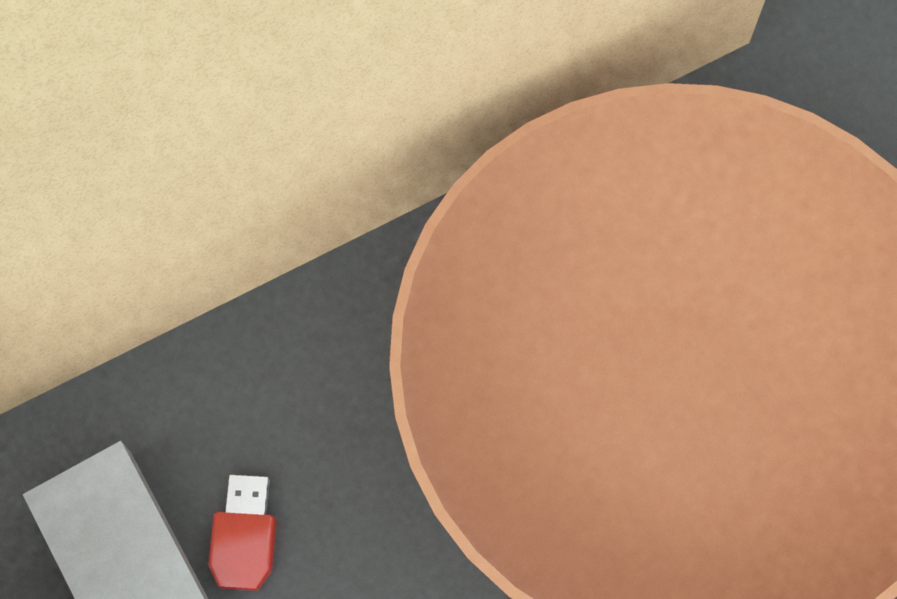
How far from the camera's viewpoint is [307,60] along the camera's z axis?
39.3 cm

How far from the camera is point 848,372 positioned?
1.596ft

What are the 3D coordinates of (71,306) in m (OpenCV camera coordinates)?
(-0.108, 0.002, 0.452)

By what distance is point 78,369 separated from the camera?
49.6 cm

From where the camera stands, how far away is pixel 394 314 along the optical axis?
0.44 m

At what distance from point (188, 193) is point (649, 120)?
5.62 inches

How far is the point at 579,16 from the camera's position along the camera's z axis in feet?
1.48

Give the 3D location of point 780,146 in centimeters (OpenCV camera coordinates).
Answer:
(10.0, -4.6, 47.7)

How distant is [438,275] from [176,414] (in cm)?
9.8

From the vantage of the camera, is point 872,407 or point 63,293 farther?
point 872,407

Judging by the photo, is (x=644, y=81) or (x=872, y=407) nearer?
(x=872, y=407)

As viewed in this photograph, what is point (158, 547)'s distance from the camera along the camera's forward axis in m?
0.47

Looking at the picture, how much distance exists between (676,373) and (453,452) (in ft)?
0.26

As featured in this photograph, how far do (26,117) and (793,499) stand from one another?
0.842 feet

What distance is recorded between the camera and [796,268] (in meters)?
0.49

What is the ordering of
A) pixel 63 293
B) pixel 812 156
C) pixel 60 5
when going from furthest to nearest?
pixel 812 156
pixel 63 293
pixel 60 5

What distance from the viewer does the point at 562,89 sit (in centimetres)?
49.2
